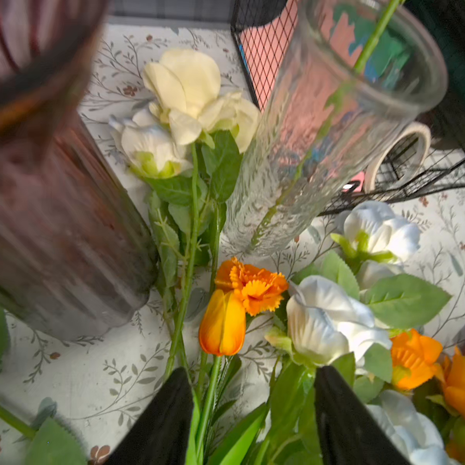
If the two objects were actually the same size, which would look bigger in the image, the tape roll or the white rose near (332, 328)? the white rose
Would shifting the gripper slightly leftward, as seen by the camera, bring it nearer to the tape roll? no
